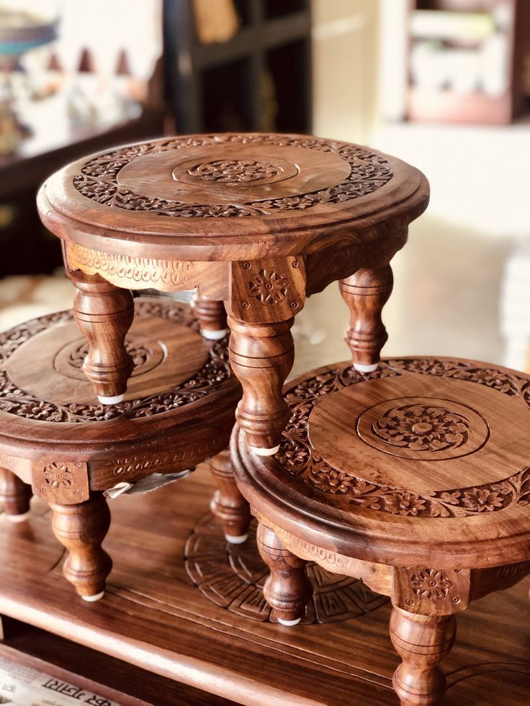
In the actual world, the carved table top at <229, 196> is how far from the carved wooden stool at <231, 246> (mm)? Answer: 86mm.
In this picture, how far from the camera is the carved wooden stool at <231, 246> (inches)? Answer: 39.2in.
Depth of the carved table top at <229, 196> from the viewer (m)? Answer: 1.070m.
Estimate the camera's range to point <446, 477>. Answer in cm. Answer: 102.6cm.
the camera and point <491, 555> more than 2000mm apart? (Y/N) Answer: N.
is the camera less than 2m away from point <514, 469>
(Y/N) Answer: Y.
